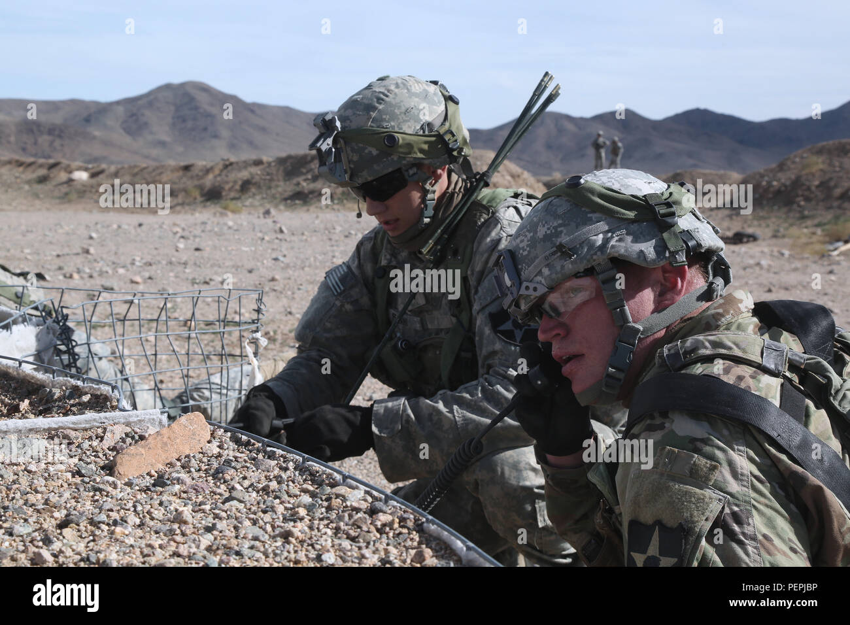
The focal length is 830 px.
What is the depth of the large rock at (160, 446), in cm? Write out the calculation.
Edges: (115, 478), (207, 423)
Real size ≈ 30.6 cm
Apparent size = √((207 - 115)² + (478 - 423)²) = 107 px
Depth = focal length · real size / apparent size = 830 · 30.6 / 107 = 237.4 cm
